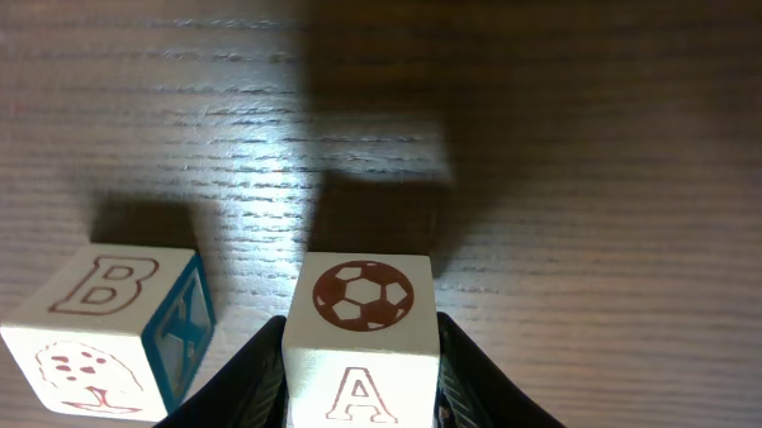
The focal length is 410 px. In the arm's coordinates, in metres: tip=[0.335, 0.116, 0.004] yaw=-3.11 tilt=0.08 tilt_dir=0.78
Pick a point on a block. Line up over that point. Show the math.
Block: at (107, 337)
Spot straight below the gripper: (351, 349)
Gap right in the picture ≈ -0.048 m
Gap up in the picture ≈ 0.013 m
Picture right, in the arm's axes = (cos(yaw), sin(yaw)) = (cos(-3.11), sin(-3.11)) = (-1.000, -0.032)
Picture up, in the arm's axes = (-sin(yaw), cos(yaw)) = (0.032, -1.000)
Move = gap right × picture right + gap up × picture up = -0.048 × (-1.000, -0.032) + 0.013 × (0.032, -1.000) = (0.048, -0.011) m
New position = tip + move = (0.335, 0.116) + (0.048, -0.011) = (0.383, 0.105) m
Length of the move = √(0.048² + (-0.011)²) = 0.049 m
Lined up to begin with (within 0.02 m)? 0.049 ≥ 0.02, so no
